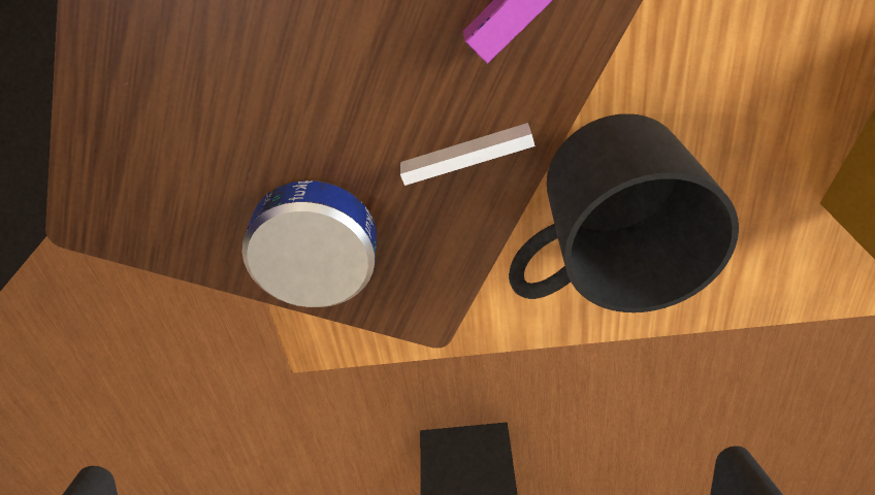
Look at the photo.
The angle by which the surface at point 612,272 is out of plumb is 2 degrees.
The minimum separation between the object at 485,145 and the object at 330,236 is 1.4 inches.
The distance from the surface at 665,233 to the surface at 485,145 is 5.2 inches.
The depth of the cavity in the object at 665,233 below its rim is 3.1 inches.
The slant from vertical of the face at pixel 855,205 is 0 degrees.
